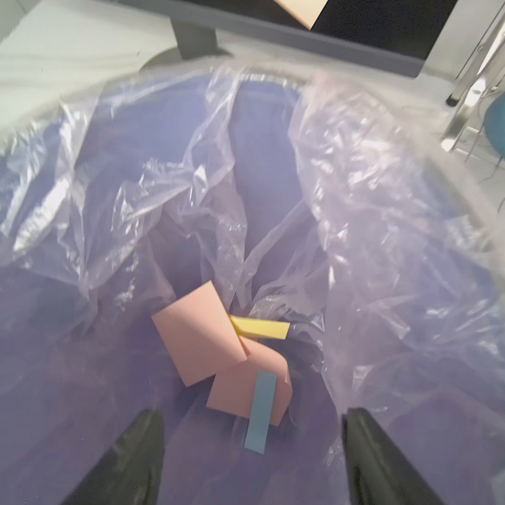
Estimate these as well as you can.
Could you work out how far sideways the hand needs to shift to line up with the blue strip seen at [261, 412]?
Answer: It comes to 0.4 cm to the right.
How close are the fingertips to the yellow strip seen at [262, 327], distance-wise?
Answer: The gap is 19.1 cm.
how far forward must the claw go to be level with the blue strip seen at [261, 412]
Answer: 12.3 cm or so.
